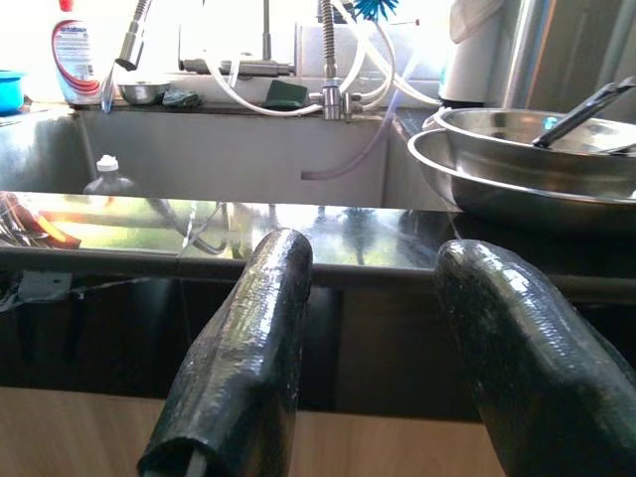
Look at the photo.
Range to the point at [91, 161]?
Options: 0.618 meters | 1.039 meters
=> 0.618 meters
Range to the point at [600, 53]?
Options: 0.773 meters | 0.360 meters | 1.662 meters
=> 0.360 meters
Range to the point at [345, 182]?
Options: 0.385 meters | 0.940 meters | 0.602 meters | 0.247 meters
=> 0.602 meters
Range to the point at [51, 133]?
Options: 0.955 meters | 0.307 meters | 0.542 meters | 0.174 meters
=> 0.542 meters
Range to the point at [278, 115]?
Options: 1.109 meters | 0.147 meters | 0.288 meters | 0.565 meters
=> 0.565 meters
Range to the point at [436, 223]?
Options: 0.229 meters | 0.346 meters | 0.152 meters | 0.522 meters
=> 0.229 meters
